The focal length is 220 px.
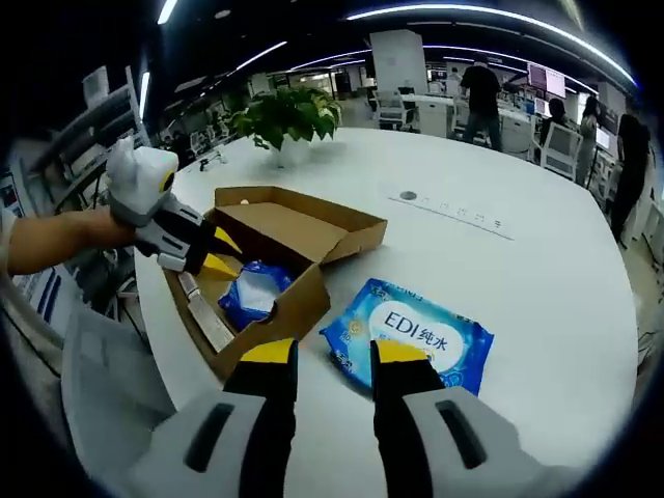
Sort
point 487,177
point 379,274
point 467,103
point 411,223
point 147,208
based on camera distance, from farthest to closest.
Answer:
point 467,103 > point 487,177 > point 411,223 > point 379,274 > point 147,208

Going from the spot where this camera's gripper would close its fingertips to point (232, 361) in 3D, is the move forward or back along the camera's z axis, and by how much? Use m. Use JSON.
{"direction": "forward", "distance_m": 0.048}

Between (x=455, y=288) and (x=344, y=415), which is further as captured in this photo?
(x=455, y=288)

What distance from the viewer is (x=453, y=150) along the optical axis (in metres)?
0.672

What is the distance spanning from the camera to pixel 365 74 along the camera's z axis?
175.31 inches

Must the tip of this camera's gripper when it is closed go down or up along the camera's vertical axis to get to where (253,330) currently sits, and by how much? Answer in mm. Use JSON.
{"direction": "down", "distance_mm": 26}

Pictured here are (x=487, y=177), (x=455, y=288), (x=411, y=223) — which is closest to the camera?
(x=455, y=288)

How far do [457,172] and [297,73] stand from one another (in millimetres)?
6550

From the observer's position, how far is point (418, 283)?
0.961 ft

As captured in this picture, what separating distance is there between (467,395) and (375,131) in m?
1.125

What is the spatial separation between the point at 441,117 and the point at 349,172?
8.605 ft

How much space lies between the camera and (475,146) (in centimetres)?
70.0

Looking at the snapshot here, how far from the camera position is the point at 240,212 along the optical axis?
38.2 centimetres

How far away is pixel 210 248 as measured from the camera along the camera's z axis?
23.3cm

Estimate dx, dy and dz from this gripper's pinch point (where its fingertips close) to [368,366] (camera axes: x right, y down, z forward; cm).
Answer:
(2.4, 6.6, 6.4)

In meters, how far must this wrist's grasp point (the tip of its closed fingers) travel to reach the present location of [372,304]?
0.120

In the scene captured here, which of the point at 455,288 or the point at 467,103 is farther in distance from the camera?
the point at 467,103

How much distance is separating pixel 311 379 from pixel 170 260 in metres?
0.204

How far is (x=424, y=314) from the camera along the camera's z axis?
22.0 cm

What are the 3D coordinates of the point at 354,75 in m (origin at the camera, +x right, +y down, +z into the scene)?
(0.579, -4.614, 4.591)

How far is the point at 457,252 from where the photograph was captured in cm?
32.2

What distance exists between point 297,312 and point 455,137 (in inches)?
121.73

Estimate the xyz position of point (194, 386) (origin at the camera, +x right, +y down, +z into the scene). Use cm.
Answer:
(-19.2, 19.6, 21.0)

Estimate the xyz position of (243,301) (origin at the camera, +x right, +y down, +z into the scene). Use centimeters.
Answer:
(-11.5, 7.2, 25.8)

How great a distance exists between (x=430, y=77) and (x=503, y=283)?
5.774 metres

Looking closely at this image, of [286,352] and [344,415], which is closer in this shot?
[286,352]

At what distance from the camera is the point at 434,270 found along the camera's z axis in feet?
1.000
